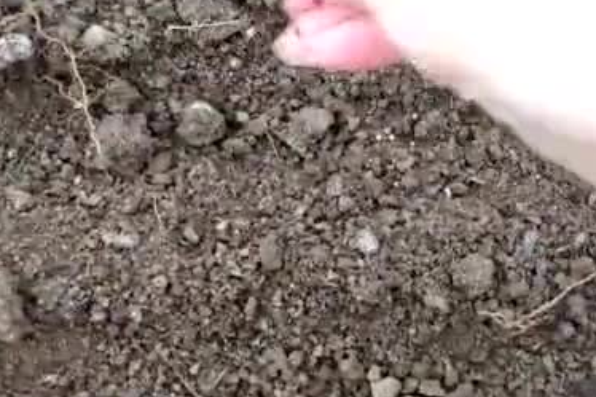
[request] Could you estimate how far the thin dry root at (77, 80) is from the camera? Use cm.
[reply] Approx. 63.5 centimeters
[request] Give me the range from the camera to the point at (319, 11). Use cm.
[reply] Approx. 55.6 centimeters
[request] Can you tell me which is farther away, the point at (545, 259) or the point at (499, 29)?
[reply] The point at (545, 259)
